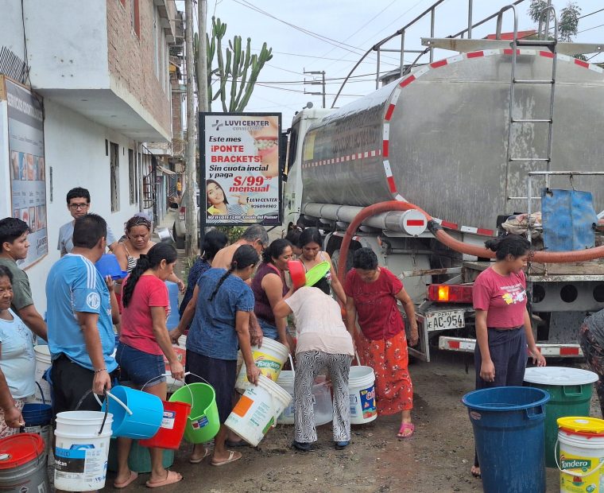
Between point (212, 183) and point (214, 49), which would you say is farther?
point (214, 49)

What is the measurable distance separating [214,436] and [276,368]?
0.70 metres

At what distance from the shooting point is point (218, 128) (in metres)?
9.34

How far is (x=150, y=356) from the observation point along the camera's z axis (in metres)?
4.55

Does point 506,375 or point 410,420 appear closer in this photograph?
point 506,375

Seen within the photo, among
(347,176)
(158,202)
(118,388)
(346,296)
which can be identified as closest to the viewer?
(118,388)

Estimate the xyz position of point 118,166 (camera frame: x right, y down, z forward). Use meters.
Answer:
(-4.09, -1.78, 15.79)

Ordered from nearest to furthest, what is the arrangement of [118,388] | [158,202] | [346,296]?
[118,388]
[346,296]
[158,202]

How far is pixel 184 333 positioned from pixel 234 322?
4.29 ft

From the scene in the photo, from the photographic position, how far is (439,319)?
21.1 ft

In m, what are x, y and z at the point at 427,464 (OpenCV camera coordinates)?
(0.87, 1.52, 4.96)

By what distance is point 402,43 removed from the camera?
9148 millimetres

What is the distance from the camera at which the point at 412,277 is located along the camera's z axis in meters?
7.61

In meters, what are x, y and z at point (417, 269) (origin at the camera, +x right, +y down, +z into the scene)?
(1.28, 0.25, 7.89)

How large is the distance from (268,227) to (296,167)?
132 cm

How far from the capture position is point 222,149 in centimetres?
939

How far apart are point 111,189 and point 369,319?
33.5ft

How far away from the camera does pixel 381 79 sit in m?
9.80

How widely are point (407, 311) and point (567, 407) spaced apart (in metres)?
1.59

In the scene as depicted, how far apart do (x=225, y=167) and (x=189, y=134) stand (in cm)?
862

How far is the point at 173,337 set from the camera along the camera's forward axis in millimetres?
5574

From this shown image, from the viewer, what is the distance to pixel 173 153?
112 feet

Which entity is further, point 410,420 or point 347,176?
point 347,176
